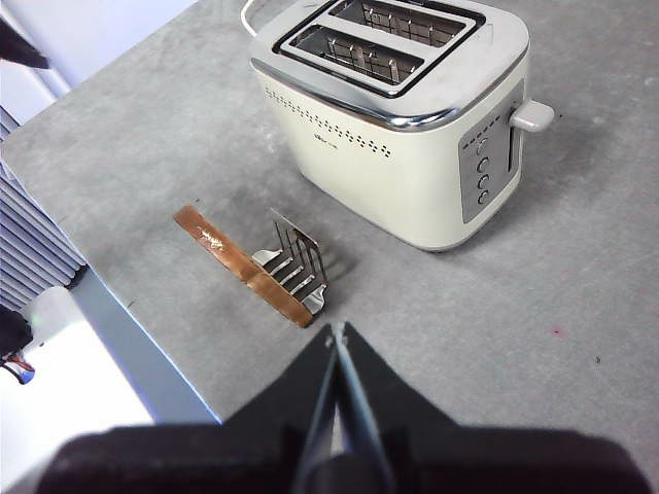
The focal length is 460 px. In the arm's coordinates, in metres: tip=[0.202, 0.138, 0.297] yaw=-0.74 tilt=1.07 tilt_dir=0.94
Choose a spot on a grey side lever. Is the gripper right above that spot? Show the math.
Grey side lever: pixel (530, 115)
Going straight down, the gripper lands: below the image
Offset right in the image: about 0.129 m
Offset up in the image: about 0.259 m
Image right, in the arm's axes = (cos(yaw), sin(yaw)) = (cos(-0.74), sin(-0.74)) = (0.738, -0.674)
Image up, in the arm's axes = (-sin(yaw), cos(yaw)) = (0.674, 0.738)
Move = offset right * image right + offset up * image up = 0.129 * (0.738, -0.674) + 0.259 * (0.674, 0.738) = (0.270, 0.104) m
Goal = tip + move = (0.202, 0.138) + (0.270, 0.104) = (0.472, 0.242) m
Length of the move = sqrt(0.270^2 + 0.104^2) = 0.289 m
Lined up (within 0.02 m)? 0.289 >= 0.02, so no
